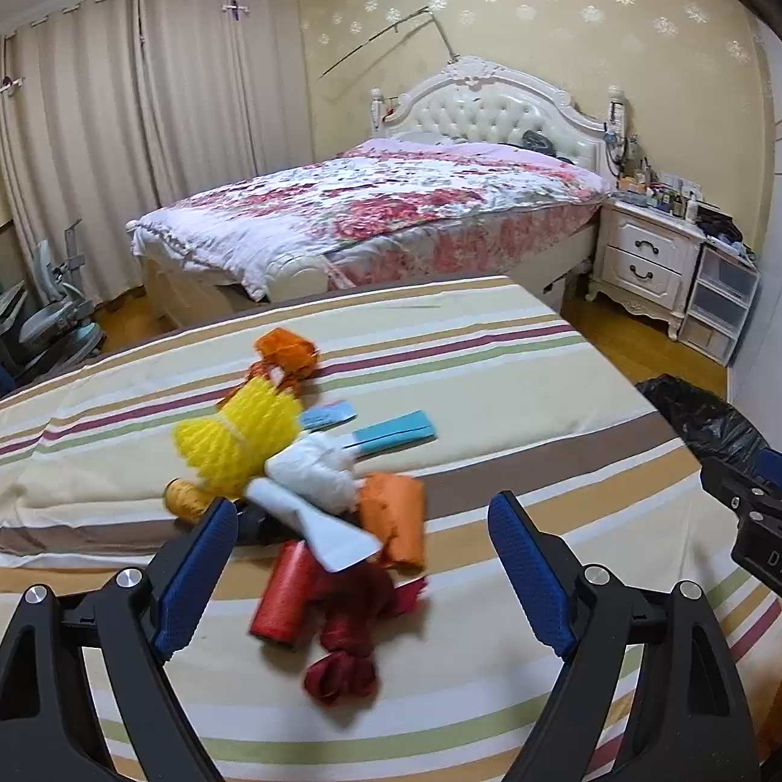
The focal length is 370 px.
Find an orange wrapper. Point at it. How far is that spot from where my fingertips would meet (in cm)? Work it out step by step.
Where the fingertips would meet: pixel (360, 500), depth: about 13.1 cm
Orange wrapper: pixel (391, 500), depth: about 18.4 cm
Ahead = object depth - fingertip depth = 18.4 - 13.1 = 5.3 cm
Right of the fingertips: about 1.6 cm
Down from the fingertips: about 1.5 cm
Straight-line distance = sqrt(ahead^2 + right^2 + down^2) = sqrt(5.3^2 + 1.6^2 + 1.5^2) = 5.7 cm
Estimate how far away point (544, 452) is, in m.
0.209
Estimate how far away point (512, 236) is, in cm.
89.6
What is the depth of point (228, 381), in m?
0.301
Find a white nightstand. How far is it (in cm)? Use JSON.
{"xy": [645, 259], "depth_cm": 122.0}
